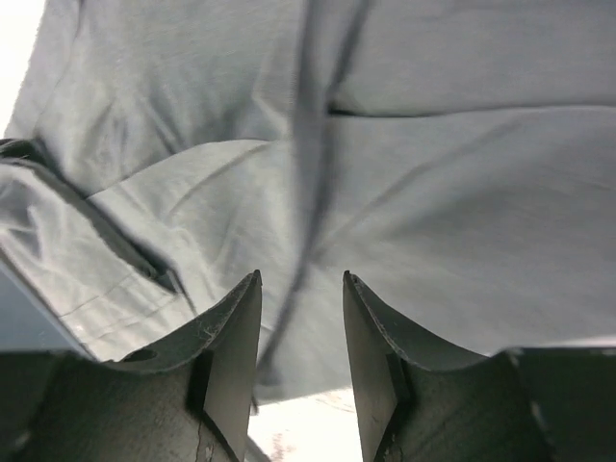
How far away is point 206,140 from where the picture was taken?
18.9 centimetres

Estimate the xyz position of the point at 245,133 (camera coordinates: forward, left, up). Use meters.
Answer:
(0.177, 0.028, 0.046)

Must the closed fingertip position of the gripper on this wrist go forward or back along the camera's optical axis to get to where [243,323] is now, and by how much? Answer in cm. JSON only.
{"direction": "back", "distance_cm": 4.6}

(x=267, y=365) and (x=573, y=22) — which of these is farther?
(x=267, y=365)

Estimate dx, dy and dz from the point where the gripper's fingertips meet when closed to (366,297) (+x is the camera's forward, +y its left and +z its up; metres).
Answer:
(-0.034, -0.020, 0.001)

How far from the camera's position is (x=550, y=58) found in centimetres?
12.1

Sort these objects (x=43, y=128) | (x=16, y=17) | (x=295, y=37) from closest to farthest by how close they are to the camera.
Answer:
(x=295, y=37), (x=16, y=17), (x=43, y=128)

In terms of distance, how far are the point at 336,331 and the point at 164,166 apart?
0.132 meters

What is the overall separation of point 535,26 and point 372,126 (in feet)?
0.200

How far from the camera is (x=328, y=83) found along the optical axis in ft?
0.508

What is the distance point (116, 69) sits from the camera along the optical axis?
0.196 m

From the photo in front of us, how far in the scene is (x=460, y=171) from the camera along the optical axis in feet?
0.473

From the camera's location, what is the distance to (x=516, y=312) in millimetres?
156

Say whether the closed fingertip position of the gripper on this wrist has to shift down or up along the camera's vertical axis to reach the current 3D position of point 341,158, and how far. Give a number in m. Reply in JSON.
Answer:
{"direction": "up", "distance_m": 0.052}

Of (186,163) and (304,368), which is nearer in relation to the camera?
(186,163)

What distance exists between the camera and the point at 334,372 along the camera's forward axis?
23.1 centimetres

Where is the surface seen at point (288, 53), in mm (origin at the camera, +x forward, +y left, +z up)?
(155, 7, 74)

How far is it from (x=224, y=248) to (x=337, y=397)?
0.446 feet

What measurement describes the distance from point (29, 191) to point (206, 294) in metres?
0.154

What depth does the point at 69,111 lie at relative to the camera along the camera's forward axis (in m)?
0.224

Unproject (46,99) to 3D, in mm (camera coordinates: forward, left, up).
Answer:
(235, 164, 84)

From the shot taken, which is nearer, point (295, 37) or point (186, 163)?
point (295, 37)

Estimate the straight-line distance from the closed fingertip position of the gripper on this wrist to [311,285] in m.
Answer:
0.051

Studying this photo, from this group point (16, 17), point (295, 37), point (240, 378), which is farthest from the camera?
point (16, 17)

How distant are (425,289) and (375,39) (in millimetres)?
106

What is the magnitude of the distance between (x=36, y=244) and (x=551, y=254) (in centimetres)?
35.1

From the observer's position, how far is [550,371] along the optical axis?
1.28 inches
